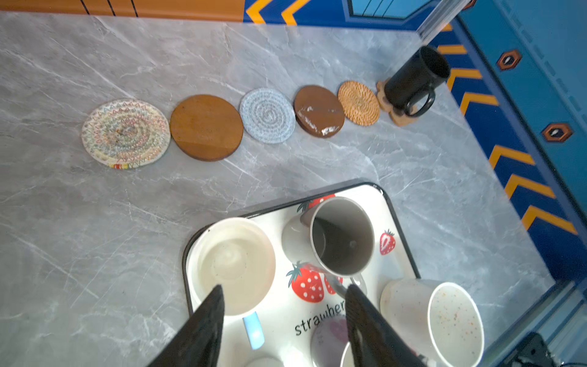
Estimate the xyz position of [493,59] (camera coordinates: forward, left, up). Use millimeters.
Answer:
(547, -552, 299)

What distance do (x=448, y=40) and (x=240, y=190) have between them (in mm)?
764

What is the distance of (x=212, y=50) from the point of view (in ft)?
1.28

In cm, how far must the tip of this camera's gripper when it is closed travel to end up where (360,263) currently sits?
16.5

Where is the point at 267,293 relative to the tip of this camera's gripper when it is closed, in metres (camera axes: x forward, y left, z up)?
(0.103, 0.017, -0.051)

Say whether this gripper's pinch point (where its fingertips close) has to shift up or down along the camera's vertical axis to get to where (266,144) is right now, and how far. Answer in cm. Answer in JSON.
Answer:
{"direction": "up", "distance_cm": 10.9}

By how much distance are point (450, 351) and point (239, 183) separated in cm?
36.5

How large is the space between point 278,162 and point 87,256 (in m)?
0.28

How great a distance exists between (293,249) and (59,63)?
1.402 ft

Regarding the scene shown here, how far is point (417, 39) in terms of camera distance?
623 mm

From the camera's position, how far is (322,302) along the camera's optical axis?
30.9 cm

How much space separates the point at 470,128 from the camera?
2.034 feet

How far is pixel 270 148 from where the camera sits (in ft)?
1.19

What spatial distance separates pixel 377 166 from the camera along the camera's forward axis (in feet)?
1.39

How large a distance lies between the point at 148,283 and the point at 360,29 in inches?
27.10

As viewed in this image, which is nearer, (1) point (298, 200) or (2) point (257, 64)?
(1) point (298, 200)

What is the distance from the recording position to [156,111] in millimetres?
317

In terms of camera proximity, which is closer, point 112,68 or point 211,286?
point 211,286

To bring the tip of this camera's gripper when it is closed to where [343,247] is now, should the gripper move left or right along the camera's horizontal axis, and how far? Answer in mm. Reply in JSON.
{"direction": "right", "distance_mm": 79}

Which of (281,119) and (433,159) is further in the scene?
(433,159)

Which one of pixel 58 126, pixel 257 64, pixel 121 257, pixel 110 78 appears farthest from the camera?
pixel 257 64

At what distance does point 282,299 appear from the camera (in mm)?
294

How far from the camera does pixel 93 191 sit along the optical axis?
10.58 inches

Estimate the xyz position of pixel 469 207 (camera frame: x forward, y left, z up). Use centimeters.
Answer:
(46.7, -41.6, -5.8)

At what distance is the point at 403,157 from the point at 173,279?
475 mm

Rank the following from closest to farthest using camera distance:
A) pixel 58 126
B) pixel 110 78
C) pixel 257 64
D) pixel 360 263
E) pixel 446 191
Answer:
pixel 360 263 → pixel 58 126 → pixel 110 78 → pixel 257 64 → pixel 446 191

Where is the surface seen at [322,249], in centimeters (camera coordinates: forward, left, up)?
(32.6, -5.7, -10.3)
